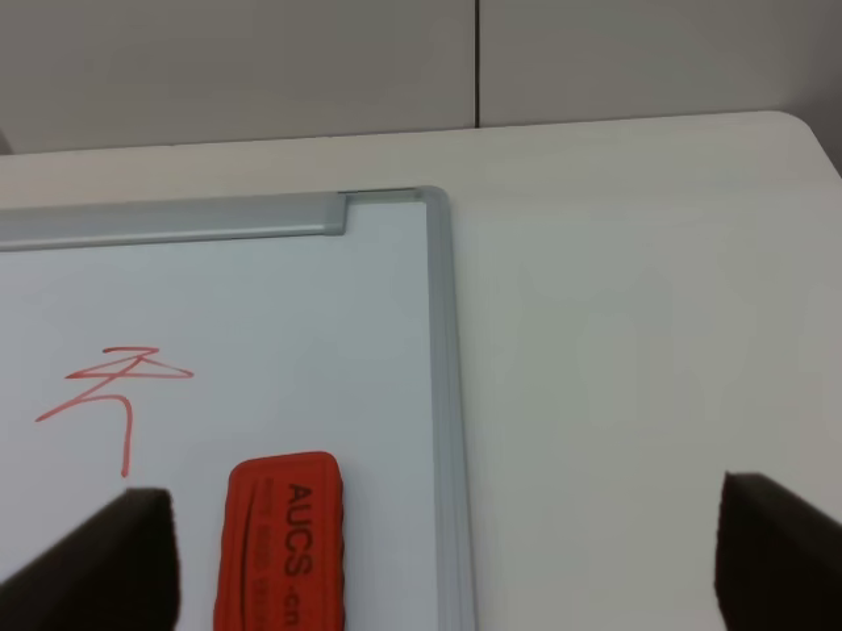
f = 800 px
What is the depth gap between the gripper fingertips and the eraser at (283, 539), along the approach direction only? 22.0 cm along the approach axis.
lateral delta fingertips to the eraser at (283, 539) Estimate: 6.4 cm left.
